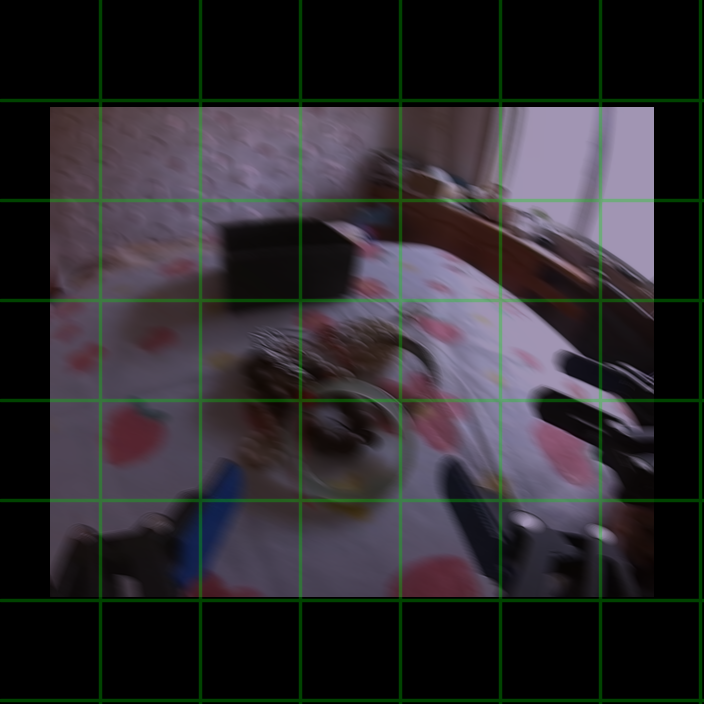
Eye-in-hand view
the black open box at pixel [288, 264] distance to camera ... 9.7 inches
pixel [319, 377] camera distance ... 7.2 inches
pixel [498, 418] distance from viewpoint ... 7.8 inches
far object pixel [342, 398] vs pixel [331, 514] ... pixel [342, 398]
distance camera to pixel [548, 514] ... 5.3 inches
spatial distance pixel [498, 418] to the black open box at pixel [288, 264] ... 8.5 inches
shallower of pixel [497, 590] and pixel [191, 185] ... pixel [497, 590]
